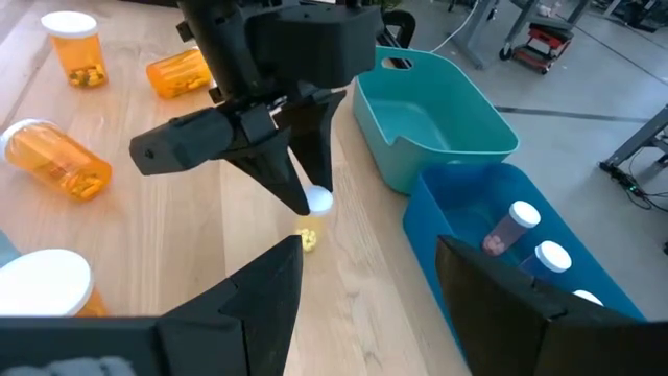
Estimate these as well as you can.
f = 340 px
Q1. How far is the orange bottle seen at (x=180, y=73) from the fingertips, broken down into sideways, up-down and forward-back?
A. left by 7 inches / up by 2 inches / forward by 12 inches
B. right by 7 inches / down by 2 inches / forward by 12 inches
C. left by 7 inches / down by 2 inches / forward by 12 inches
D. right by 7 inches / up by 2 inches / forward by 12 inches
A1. A

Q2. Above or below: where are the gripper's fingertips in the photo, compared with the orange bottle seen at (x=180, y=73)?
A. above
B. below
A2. B

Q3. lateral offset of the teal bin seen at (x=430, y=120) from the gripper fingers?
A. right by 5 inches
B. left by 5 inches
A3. A

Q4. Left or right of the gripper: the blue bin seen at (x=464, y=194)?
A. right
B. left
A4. A

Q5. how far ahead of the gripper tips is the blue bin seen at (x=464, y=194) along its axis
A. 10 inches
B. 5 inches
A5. A

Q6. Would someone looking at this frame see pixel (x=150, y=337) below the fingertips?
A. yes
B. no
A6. A

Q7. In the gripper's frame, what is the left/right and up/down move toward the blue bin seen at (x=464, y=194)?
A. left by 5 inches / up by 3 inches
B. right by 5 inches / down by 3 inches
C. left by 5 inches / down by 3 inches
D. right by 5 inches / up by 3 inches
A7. B

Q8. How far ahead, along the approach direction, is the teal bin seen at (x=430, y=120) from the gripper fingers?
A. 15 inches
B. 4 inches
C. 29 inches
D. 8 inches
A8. A

